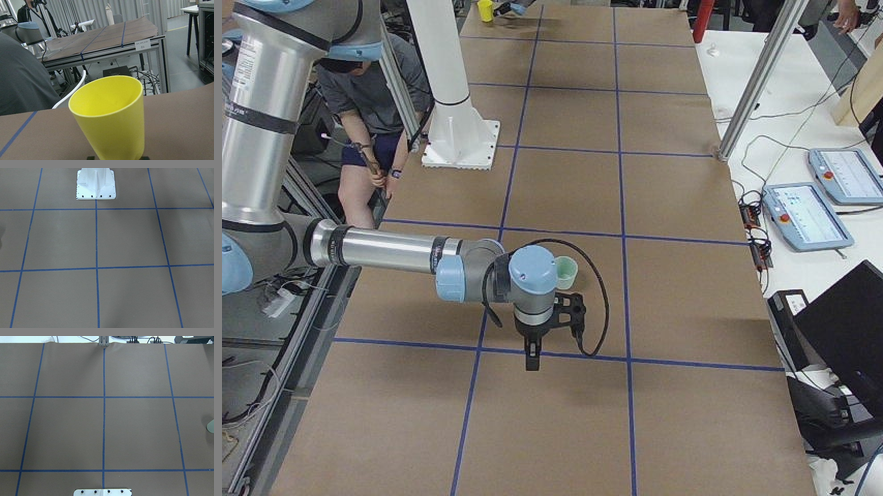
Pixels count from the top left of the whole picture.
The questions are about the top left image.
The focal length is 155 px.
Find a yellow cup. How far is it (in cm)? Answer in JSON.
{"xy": [110, 113], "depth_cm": 13.0}
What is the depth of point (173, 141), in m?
0.19
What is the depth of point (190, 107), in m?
0.23
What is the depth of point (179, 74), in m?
2.11
